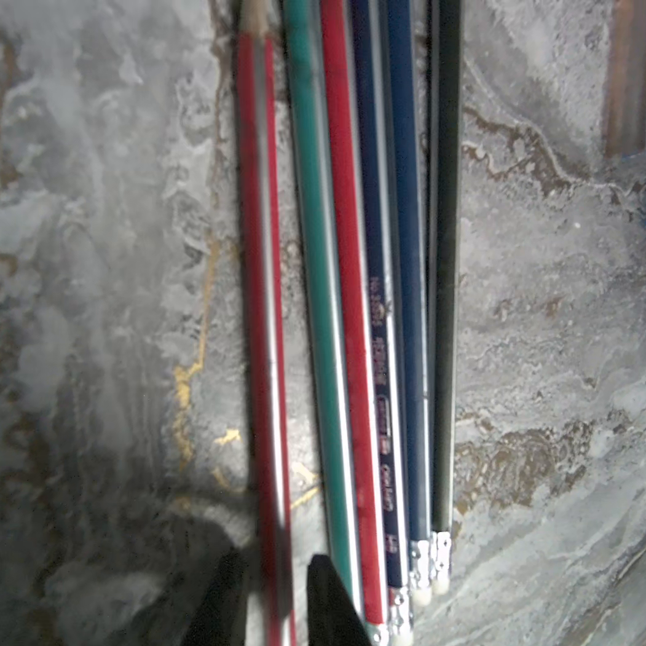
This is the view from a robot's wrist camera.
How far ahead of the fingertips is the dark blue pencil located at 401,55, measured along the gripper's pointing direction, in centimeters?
Close to 4.9 centimeters.
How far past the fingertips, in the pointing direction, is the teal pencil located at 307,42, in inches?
I'd say 1.6 inches.
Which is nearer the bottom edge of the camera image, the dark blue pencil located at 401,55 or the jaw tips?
The jaw tips are nearer the bottom of the camera image than the dark blue pencil located at 401,55.
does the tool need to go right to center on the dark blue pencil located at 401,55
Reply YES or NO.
YES
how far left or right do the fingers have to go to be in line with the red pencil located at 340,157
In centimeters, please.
My estimate is 1.4 centimeters right.
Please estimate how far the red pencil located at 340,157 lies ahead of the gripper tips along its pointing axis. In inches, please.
Around 1.5 inches forward.
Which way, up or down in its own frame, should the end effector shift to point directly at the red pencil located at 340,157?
Go up.
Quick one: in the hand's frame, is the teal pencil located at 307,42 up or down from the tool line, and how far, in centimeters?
You'd move 10.3 centimeters up.
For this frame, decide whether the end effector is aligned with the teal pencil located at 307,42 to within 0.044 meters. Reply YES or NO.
NO
